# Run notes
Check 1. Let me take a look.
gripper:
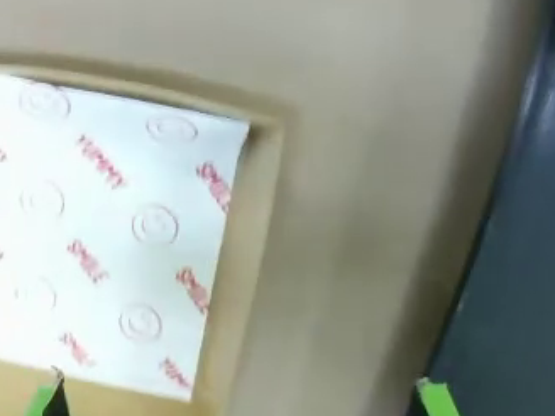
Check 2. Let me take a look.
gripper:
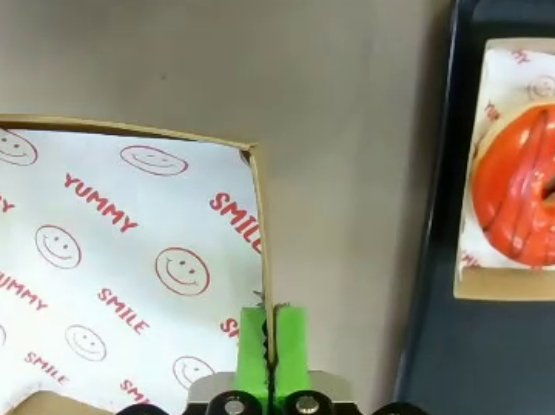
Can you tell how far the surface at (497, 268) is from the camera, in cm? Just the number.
31.6
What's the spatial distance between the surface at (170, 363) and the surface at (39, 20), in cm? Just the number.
21.4
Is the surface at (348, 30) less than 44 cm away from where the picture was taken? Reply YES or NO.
YES
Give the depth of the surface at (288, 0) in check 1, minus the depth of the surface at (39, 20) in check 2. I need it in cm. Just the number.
-7.6
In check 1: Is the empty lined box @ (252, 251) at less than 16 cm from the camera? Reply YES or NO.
NO
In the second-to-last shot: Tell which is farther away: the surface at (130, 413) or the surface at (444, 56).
surface at (130, 413)
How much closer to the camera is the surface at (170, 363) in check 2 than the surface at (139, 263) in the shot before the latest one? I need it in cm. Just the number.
6.0
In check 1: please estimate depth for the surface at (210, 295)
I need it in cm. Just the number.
24.3
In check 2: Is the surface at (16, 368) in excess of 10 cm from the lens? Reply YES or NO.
YES
